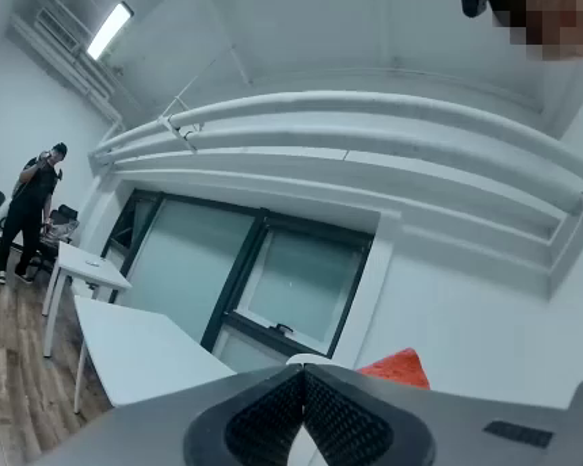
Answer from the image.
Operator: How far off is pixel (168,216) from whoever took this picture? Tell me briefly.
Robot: The distance from the camera to pixel (168,216) is 2241 millimetres.
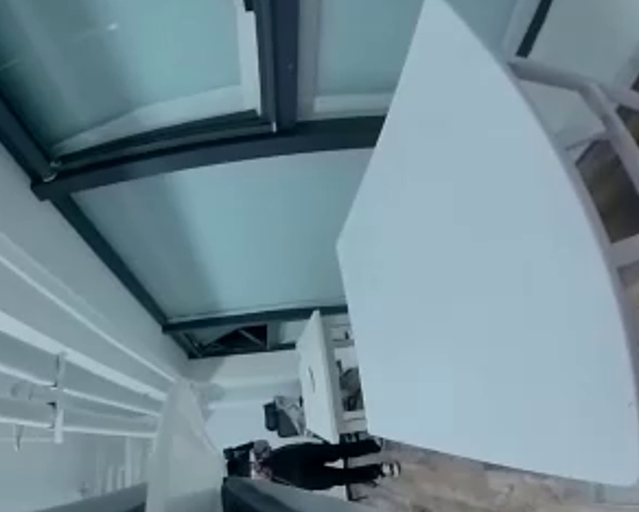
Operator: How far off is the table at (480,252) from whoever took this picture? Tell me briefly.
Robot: The distance from the camera to the table at (480,252) is 455 millimetres.
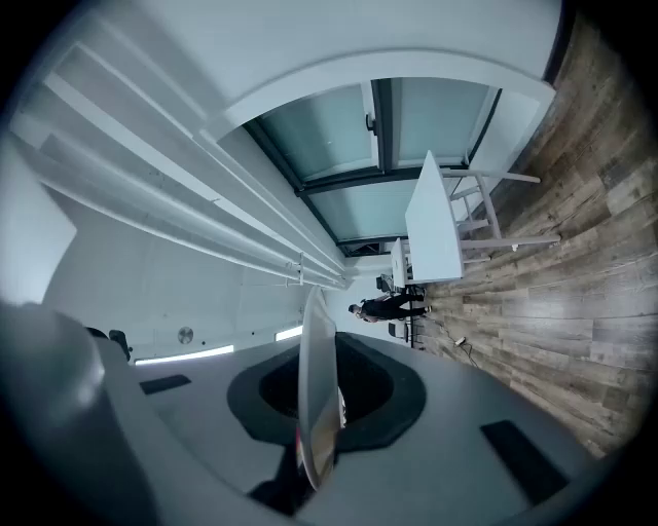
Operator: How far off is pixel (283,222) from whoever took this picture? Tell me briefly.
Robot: The distance from the camera to pixel (283,222) is 1642 millimetres.
